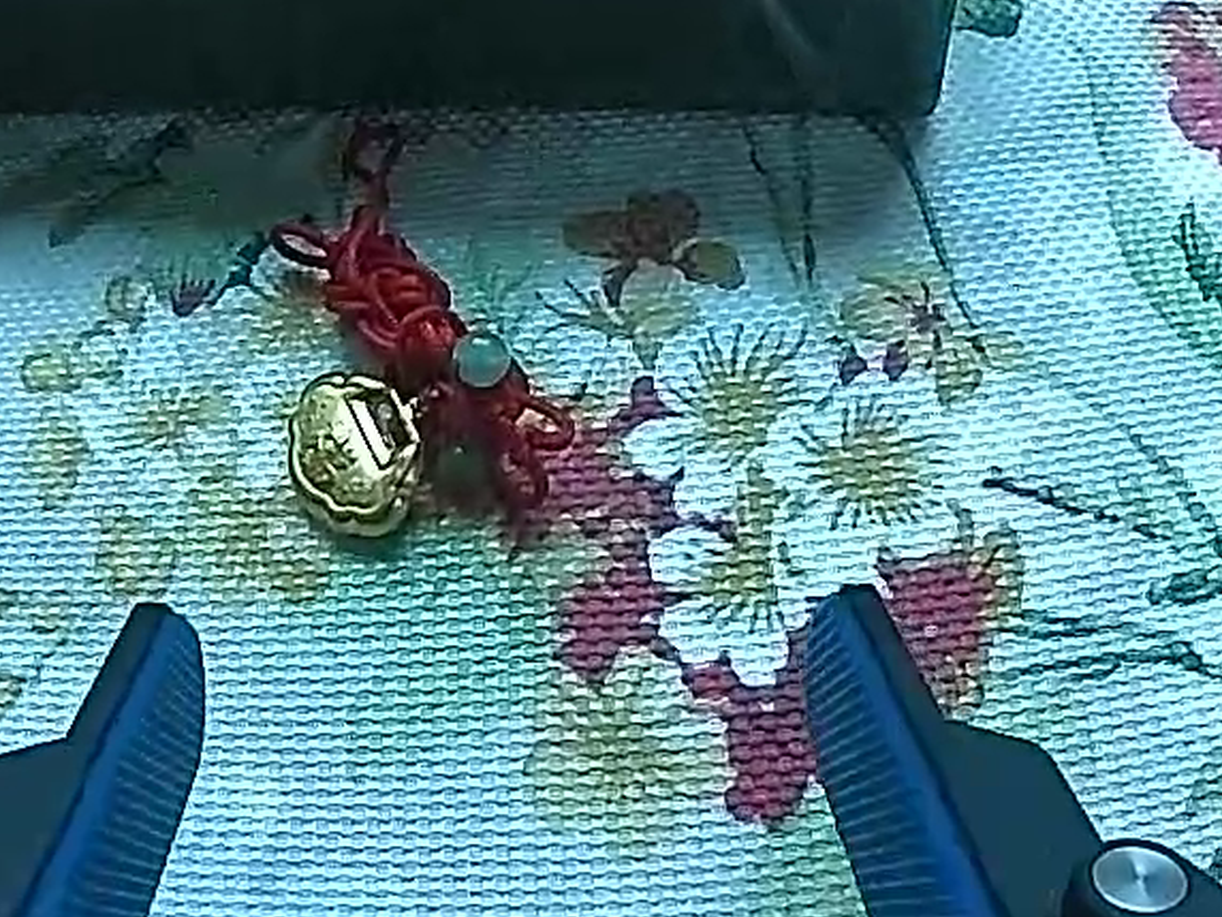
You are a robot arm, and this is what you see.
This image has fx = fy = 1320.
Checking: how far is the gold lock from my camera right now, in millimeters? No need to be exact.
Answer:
approximately 155 millimeters
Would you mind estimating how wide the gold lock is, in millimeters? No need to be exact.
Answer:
approximately 17 millimeters
